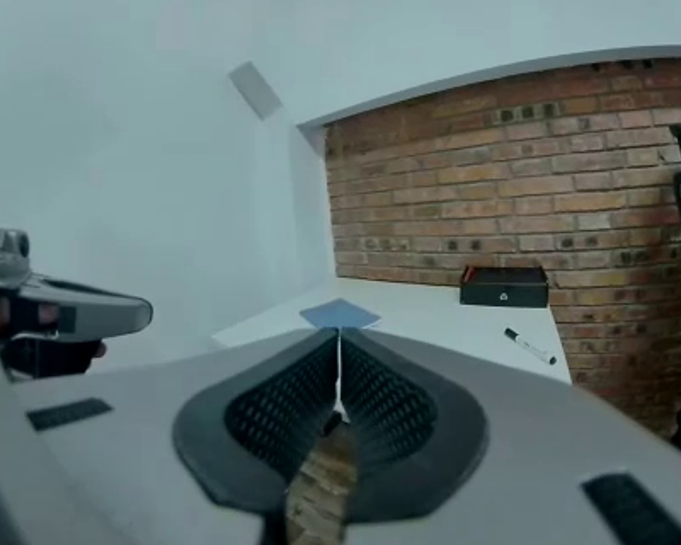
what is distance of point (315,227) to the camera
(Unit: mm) 1054 millimetres
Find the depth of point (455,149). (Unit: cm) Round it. 75 centimetres
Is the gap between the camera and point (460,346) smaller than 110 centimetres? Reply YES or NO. YES
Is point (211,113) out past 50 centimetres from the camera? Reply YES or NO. YES
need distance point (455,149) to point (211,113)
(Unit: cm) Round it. 88 centimetres
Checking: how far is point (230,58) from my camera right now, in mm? 750 millimetres
